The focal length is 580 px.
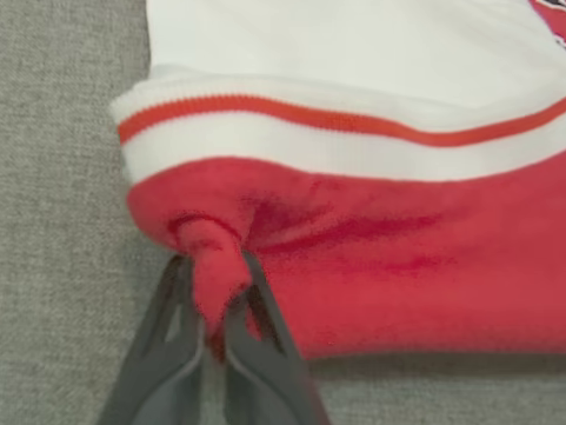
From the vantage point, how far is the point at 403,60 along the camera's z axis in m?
0.18

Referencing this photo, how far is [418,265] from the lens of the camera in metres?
0.14

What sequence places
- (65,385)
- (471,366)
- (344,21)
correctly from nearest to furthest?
(65,385) → (471,366) → (344,21)

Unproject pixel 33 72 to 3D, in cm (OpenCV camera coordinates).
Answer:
(-6.5, -3.7, 14.5)

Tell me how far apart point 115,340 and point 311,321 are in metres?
0.04

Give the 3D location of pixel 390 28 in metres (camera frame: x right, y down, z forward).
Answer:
(0.032, -0.055, 0.182)

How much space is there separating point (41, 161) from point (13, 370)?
0.05 metres

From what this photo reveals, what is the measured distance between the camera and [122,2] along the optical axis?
171 millimetres

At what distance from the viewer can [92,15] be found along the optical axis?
16.3 centimetres

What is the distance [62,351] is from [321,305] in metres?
0.05

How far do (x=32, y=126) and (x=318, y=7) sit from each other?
0.10 m

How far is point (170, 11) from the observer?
16.9 cm

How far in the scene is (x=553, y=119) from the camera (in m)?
0.18

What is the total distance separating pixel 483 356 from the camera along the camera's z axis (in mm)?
140

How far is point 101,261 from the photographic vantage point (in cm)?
12.2

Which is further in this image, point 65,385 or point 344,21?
point 344,21

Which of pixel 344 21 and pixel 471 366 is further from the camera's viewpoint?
pixel 344 21

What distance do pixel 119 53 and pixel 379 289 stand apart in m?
0.09

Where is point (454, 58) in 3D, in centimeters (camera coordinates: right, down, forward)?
(5.1, -4.6, 18.2)

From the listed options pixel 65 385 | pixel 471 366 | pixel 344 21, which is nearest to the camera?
pixel 65 385

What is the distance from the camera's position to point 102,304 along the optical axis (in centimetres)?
11.7

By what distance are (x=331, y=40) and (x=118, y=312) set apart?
0.10m
